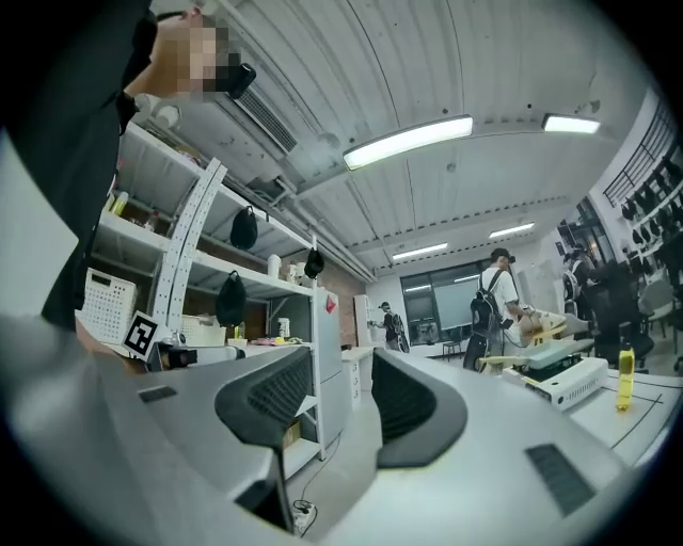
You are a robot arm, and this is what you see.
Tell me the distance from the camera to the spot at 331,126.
130 cm
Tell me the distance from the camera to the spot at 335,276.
347 cm
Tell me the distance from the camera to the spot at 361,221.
288 cm
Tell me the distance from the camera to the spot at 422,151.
144 cm
